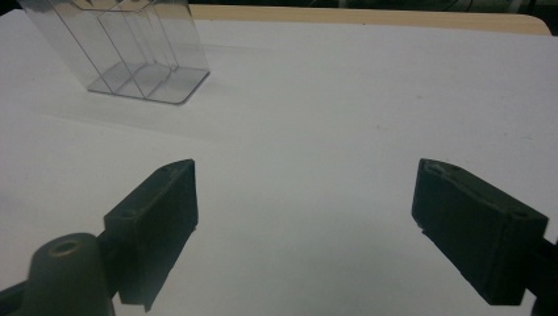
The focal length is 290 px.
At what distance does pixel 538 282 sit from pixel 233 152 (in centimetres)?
18.9

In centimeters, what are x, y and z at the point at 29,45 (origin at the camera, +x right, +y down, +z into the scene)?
(-36.1, -16.3, 41.2)

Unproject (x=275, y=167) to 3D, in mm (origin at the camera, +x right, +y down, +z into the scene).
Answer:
(-2, 8, 209)

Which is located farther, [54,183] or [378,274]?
[54,183]

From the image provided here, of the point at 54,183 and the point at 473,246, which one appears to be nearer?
the point at 473,246

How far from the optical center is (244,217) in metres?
0.185

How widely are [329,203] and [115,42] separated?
0.692 feet

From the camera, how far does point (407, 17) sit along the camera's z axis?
1.215ft

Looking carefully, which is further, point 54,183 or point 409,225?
point 54,183

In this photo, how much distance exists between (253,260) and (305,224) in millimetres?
38

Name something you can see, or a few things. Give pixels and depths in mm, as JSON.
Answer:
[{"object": "box", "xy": [124, 45], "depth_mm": 231}]

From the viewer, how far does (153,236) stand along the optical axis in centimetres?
7.0

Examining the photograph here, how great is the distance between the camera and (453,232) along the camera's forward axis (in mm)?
81

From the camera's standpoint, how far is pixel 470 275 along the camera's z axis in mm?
76

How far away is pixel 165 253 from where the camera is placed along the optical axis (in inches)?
2.98

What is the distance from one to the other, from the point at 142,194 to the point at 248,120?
0.585 ft

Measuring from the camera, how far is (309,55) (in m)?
0.302

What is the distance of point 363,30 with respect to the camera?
1.059 feet
